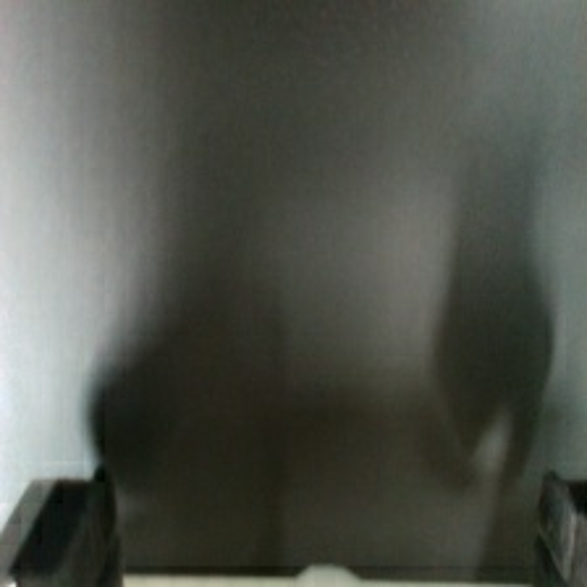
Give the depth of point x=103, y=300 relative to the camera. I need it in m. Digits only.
0.076
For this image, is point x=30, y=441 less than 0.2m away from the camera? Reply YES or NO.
YES
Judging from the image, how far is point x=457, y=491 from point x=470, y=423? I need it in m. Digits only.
0.011
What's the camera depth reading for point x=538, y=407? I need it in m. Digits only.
0.089
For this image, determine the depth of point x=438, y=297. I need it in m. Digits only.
0.080
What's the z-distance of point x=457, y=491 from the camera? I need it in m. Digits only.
0.094
